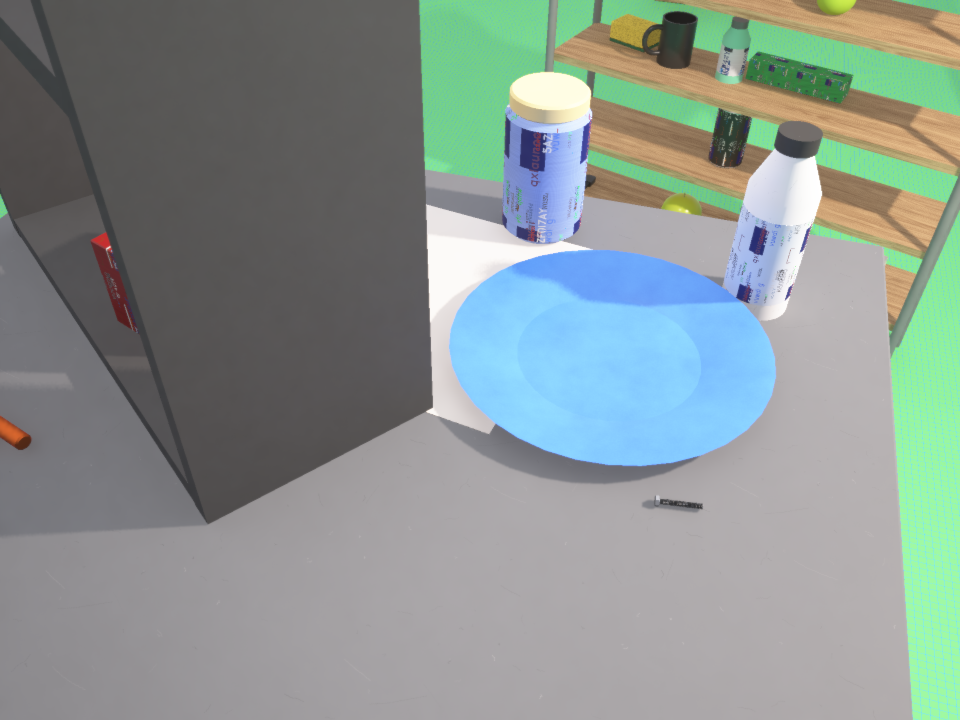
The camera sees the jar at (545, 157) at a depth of 701 mm.
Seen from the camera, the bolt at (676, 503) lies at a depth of 550 mm.
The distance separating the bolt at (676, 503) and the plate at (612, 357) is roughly 138 mm.
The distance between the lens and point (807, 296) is 715 mm.
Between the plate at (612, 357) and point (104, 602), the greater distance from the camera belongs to the plate at (612, 357).
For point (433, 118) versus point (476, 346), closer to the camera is point (476, 346).
